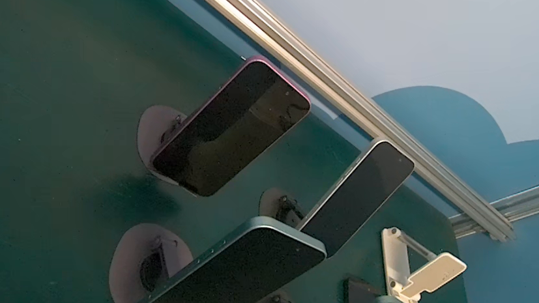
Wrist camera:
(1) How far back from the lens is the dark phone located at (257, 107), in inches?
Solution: 14.3 inches
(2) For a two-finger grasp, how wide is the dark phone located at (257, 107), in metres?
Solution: 0.066 metres
